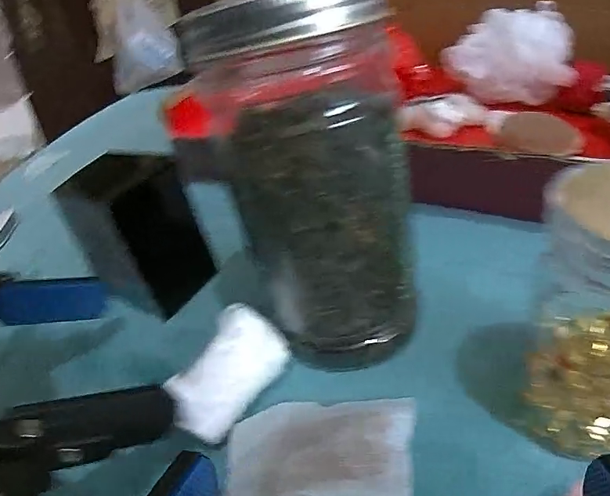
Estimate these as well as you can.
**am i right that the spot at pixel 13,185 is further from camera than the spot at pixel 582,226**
yes

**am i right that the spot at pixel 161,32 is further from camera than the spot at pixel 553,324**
yes

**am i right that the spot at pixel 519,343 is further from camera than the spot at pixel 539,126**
no

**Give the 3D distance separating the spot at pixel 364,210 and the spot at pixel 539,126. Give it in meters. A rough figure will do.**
0.20 m

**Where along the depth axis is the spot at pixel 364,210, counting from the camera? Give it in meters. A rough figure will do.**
0.14 m

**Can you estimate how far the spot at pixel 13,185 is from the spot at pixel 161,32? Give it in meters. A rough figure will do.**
1.01 m

